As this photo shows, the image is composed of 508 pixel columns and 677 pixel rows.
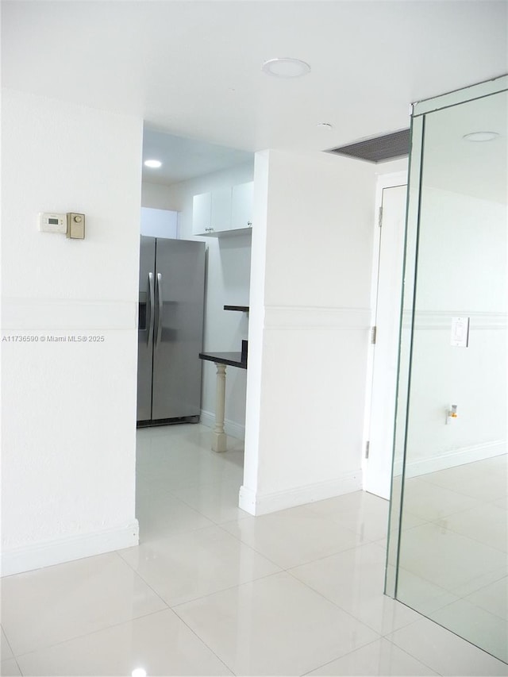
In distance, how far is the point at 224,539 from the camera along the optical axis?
3062mm

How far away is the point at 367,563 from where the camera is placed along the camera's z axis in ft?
9.36

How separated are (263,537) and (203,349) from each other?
2724 millimetres

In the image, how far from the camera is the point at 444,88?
2.25 meters

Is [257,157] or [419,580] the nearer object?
[419,580]

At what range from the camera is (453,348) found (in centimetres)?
224

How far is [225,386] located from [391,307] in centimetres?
165

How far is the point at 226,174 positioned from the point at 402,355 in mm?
3301

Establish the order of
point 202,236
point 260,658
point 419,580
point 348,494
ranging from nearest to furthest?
1. point 260,658
2. point 419,580
3. point 348,494
4. point 202,236

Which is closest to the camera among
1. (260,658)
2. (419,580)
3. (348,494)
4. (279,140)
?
(260,658)

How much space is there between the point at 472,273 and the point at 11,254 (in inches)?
74.6

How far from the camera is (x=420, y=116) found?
2371 millimetres

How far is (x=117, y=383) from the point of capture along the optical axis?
283 cm

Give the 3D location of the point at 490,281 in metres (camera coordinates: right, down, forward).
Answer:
(0.85, -0.21, 2.08)

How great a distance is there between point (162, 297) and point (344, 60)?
3460 mm

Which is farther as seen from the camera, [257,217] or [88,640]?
[257,217]

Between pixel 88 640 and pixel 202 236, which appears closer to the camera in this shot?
pixel 88 640

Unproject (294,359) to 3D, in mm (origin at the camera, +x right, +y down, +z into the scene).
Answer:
(247, 125, 3488)

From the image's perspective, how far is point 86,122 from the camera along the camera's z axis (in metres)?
2.63

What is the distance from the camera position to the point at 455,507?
88.8 inches

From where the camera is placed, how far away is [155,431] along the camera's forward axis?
5.27 meters

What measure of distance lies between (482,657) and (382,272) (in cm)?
230

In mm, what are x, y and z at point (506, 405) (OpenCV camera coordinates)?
(876, 232, 2010)
